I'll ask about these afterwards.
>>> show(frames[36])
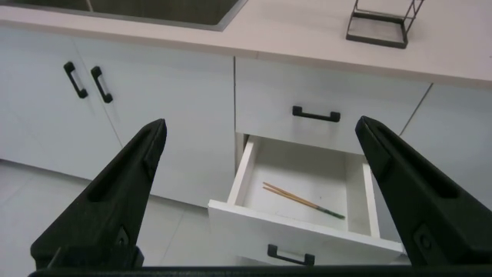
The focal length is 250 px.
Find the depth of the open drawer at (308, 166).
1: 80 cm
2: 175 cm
1: 80 cm
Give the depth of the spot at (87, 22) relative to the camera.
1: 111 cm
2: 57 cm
2: 57 cm
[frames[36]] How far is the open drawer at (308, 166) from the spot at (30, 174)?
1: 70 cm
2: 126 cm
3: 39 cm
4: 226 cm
2: 126 cm
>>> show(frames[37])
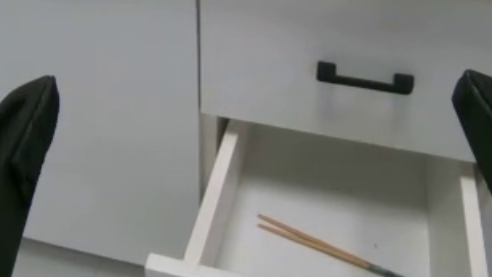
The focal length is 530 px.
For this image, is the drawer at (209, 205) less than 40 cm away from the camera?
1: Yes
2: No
2: No
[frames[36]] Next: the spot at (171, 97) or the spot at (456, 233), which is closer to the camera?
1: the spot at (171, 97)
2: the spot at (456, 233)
2: the spot at (456, 233)
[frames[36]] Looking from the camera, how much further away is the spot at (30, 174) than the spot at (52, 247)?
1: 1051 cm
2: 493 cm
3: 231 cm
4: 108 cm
4: 108 cm
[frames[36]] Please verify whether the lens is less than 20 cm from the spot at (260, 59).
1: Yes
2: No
2: No
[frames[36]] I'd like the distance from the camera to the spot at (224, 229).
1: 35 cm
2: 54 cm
2: 54 cm
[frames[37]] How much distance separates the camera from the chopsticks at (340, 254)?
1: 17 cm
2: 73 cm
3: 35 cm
2: 73 cm
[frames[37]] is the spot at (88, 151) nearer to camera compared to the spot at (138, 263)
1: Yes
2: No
1: Yes
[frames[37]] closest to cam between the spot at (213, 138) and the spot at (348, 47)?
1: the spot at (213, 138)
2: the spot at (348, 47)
2: the spot at (348, 47)
